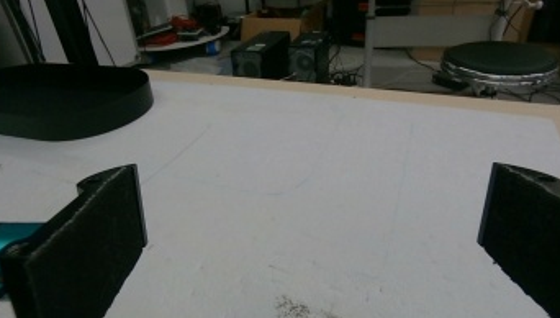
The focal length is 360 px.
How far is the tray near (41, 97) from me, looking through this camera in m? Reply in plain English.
The tray near (41, 97) lies at roughly 0.49 meters from the camera.

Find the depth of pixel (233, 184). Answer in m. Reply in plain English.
Relative to the camera, pixel (233, 184) sits at a depth of 0.29 meters.

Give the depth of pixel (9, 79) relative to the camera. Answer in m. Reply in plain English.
The range from the camera to pixel (9, 79) is 0.53 meters.

